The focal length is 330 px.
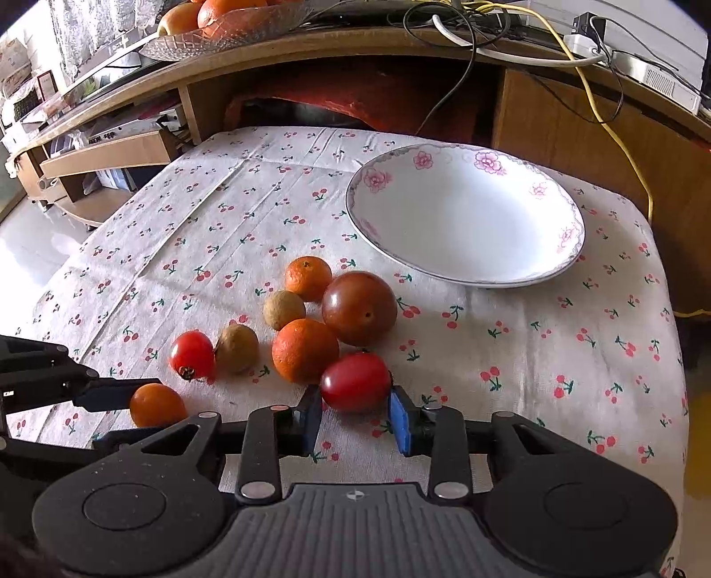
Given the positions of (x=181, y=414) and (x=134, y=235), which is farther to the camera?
(x=134, y=235)

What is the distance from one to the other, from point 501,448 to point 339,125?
16.58 inches

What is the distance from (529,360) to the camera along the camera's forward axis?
0.17m

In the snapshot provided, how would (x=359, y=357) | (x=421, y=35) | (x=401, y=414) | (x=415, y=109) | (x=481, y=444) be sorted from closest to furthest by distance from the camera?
(x=481, y=444) < (x=401, y=414) < (x=359, y=357) < (x=421, y=35) < (x=415, y=109)

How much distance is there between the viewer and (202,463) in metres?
0.06

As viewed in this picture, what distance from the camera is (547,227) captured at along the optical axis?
0.23m

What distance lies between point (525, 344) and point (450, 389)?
5.8cm

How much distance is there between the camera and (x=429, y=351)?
0.19 m

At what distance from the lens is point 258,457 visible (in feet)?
0.22

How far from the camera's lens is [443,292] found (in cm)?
21.3

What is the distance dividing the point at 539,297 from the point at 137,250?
0.34m

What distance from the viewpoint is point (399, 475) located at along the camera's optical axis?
0.15 meters

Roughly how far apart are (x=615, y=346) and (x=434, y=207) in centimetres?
18.0

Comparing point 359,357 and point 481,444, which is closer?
point 481,444

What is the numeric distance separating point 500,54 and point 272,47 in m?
0.23

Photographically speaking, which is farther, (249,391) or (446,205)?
(446,205)

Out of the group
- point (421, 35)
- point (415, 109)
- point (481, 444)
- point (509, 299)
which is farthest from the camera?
point (415, 109)

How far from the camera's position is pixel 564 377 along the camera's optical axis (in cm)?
16.5

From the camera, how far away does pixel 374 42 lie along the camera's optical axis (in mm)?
243

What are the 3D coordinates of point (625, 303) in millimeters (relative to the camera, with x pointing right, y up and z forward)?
(202, 7, 189)

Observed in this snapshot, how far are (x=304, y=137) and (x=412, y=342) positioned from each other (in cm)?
30.2

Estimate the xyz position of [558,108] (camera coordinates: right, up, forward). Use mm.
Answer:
(203, 207, 239)

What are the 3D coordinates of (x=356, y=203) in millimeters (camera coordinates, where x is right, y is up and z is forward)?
(-1, 80, 233)
